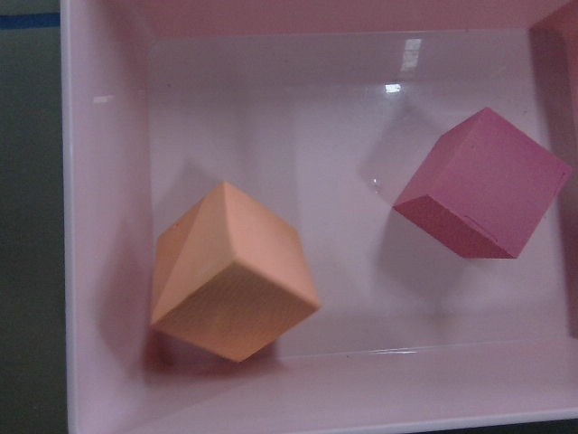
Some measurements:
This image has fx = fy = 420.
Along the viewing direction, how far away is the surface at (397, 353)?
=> 28.1 centimeters
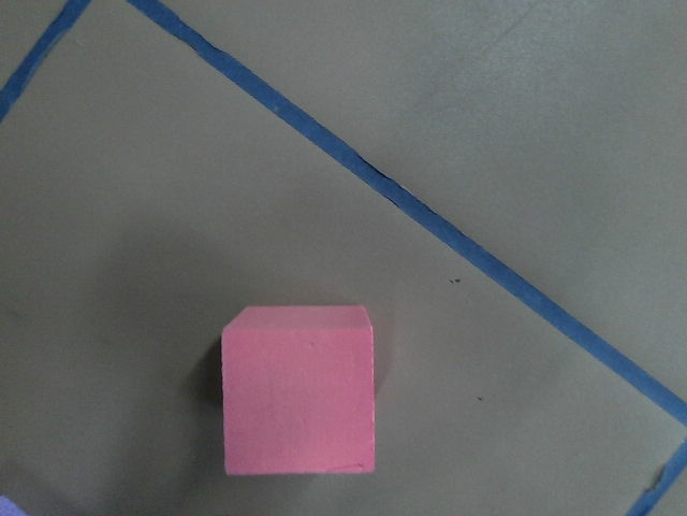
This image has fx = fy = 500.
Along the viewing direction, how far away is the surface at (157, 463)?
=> 26.4 centimeters
